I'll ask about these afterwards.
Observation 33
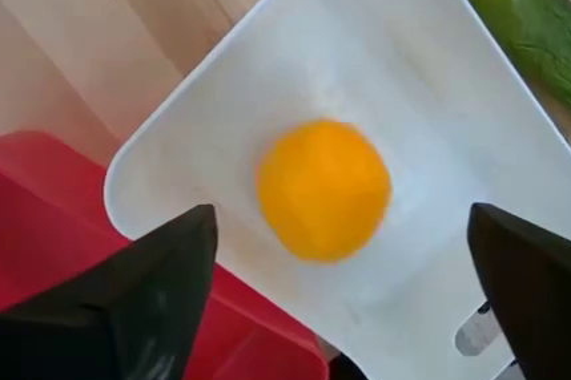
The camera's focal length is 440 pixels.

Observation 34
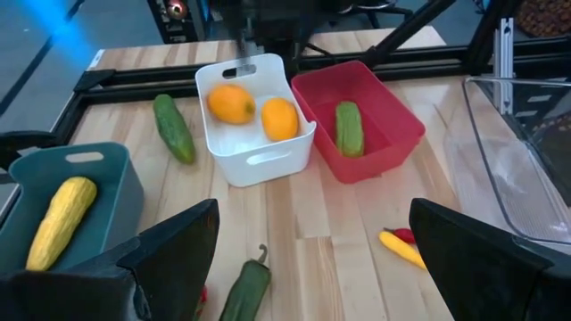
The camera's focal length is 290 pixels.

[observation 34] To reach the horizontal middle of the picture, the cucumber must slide right.
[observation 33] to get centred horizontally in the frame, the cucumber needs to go left.
